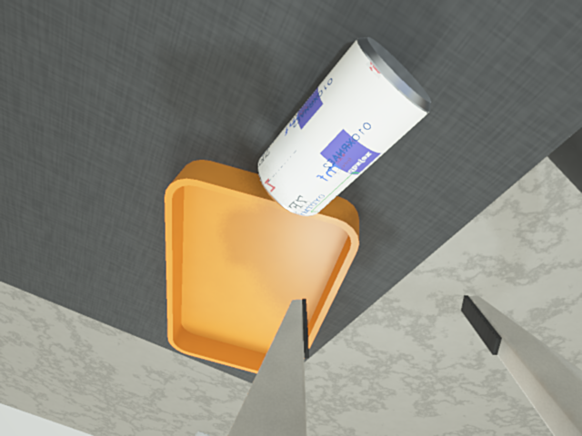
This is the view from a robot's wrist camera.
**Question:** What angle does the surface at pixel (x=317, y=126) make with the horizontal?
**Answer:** 38 deg

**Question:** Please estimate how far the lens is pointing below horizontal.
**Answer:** 51 deg

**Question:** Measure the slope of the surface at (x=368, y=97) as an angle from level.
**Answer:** 17 deg

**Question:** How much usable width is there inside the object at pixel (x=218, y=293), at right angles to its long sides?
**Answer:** 17 centimetres

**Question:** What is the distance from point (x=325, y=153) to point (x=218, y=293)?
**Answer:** 28 centimetres

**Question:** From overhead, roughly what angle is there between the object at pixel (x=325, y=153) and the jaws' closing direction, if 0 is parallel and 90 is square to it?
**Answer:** 51 deg

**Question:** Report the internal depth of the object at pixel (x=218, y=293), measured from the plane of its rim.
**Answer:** 3 centimetres

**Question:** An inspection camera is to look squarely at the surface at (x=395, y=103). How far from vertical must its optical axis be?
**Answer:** 7 deg

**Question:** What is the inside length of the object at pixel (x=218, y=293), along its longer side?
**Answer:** 29 centimetres

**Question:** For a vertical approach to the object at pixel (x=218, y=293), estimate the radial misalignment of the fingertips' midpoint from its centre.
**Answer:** 22 centimetres

